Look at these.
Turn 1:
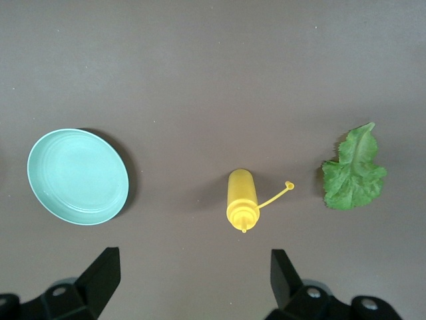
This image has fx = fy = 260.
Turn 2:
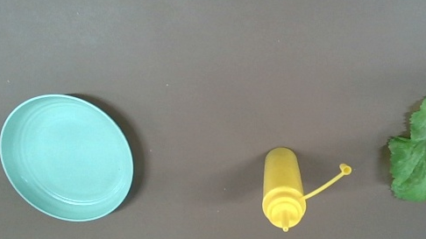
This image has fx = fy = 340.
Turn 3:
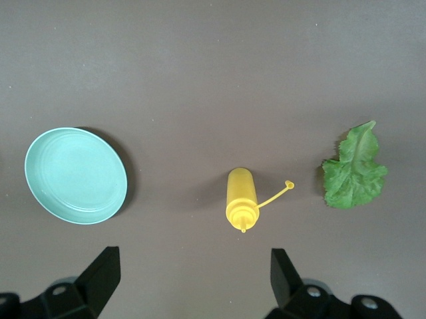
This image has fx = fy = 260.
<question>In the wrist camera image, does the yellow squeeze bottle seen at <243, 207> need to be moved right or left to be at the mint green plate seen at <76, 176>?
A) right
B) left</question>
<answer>B</answer>
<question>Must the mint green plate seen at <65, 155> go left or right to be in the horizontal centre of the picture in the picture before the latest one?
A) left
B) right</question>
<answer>B</answer>
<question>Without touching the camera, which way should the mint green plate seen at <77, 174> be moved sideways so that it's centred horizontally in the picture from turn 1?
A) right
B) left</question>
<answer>A</answer>
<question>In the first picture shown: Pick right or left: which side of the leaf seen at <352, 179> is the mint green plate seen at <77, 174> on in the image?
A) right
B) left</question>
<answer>B</answer>
